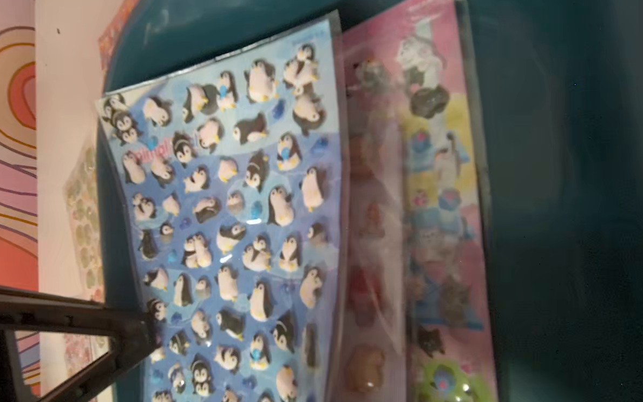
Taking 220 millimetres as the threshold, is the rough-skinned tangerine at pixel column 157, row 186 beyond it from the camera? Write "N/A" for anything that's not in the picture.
N/A

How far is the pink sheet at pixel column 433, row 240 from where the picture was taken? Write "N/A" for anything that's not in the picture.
Estimated at 118 millimetres.

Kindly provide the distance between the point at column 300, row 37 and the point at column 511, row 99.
Roughly 59 millimetres in a straight line.

